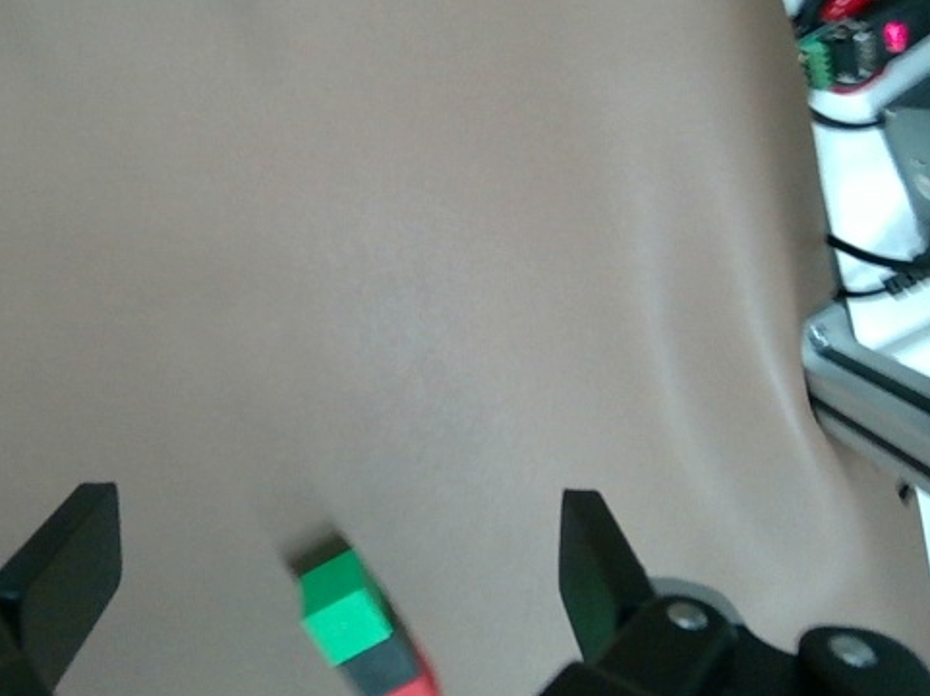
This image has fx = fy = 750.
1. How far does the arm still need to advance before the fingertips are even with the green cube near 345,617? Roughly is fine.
approx. 22 cm
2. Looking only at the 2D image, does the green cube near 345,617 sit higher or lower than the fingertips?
lower
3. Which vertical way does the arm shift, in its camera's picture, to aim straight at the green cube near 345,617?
down
